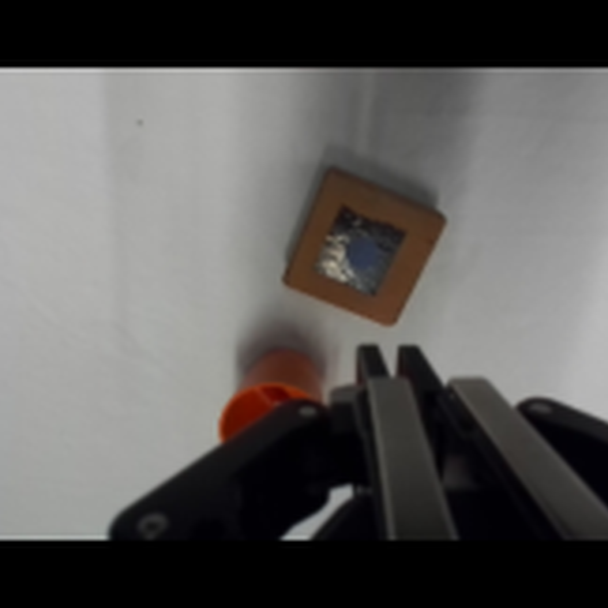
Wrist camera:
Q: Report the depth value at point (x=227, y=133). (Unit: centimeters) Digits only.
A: 34.0
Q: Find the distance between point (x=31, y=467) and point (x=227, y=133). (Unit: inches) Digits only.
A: 14.7
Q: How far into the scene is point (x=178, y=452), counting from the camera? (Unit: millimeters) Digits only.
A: 433
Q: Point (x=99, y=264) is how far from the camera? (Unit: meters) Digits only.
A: 0.376
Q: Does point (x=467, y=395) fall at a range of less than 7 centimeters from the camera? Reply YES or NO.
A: NO.
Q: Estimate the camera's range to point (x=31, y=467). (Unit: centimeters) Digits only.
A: 44.5
